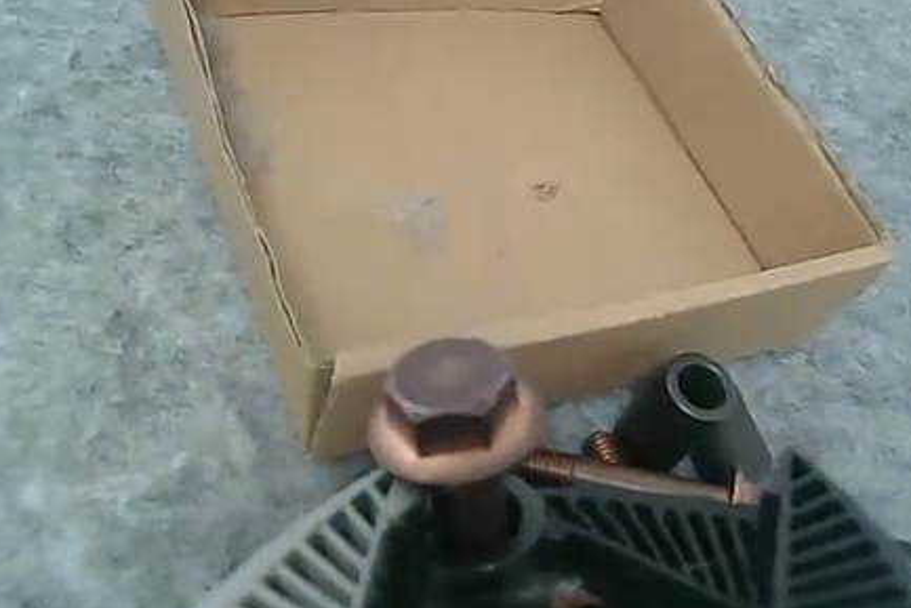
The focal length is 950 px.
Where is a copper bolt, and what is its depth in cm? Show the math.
Position in the image: (457, 411)
Edge pixels: (416, 482), (532, 387)
Size in pixels = sqrt((532 - 416)**2 + (482 - 387)**2) = 150 px
True size ~ 1.9 cm
Distance from the camera = focal length * true size / size in pixels = 950 * 1.9 / 150 = 12.0 cm
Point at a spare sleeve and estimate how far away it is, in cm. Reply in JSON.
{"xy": [691, 402], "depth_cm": 23.0}
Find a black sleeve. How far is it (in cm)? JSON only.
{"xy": [480, 541], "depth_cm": 12.4}
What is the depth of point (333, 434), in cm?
20.8
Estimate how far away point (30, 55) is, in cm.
25.2
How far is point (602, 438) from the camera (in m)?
0.235
